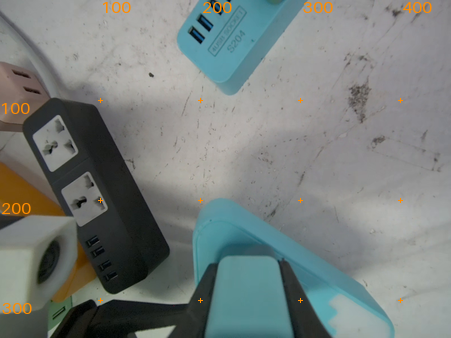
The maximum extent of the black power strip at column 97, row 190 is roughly 15.7 centimeters.
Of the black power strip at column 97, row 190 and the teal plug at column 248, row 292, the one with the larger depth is the black power strip.
